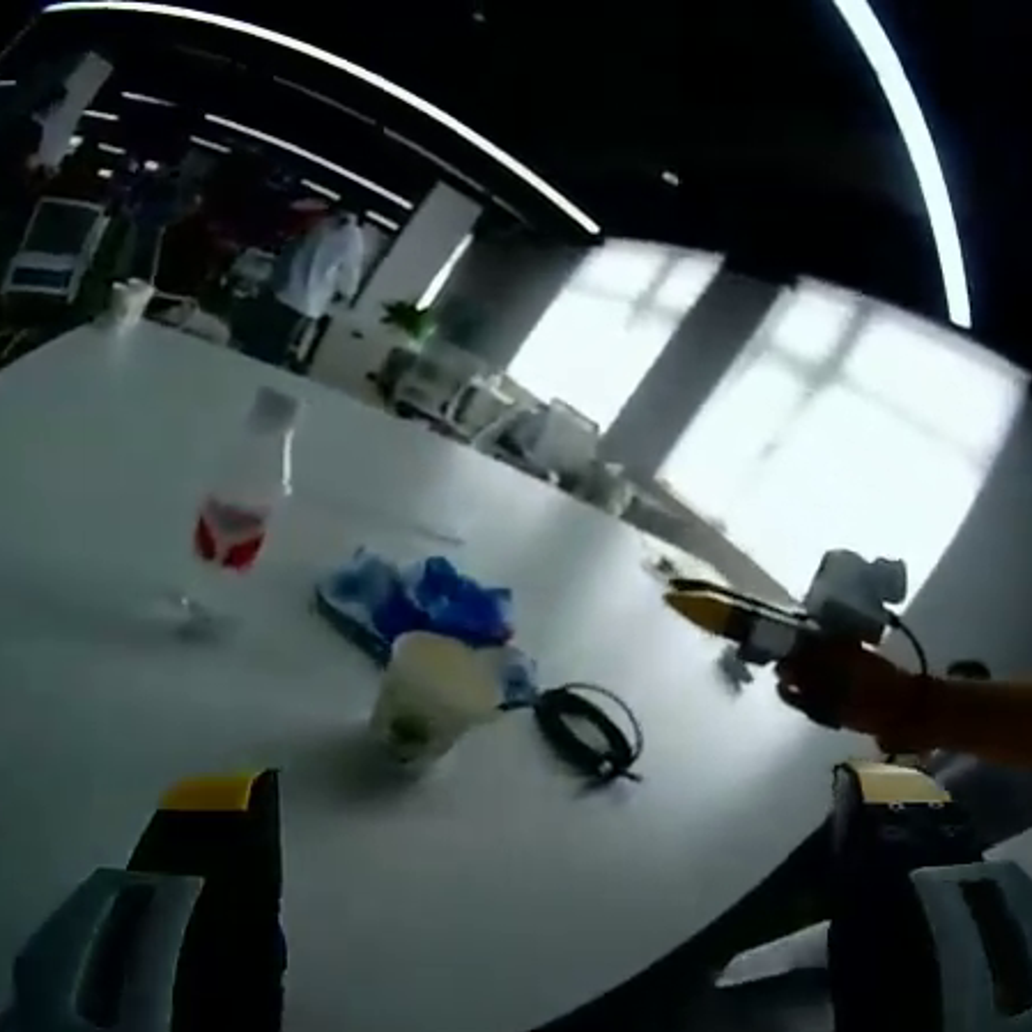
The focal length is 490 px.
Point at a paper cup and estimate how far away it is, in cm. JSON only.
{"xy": [440, 688], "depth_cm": 28.1}
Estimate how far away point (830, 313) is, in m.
2.364
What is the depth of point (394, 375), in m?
3.146
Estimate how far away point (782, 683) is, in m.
0.370
